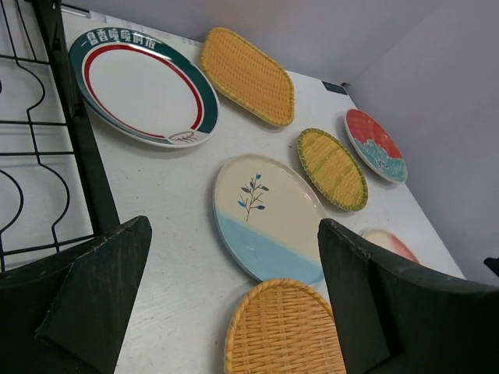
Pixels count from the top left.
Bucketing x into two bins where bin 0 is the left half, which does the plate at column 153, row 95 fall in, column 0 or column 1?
column 0
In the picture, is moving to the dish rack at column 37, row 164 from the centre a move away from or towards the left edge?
towards
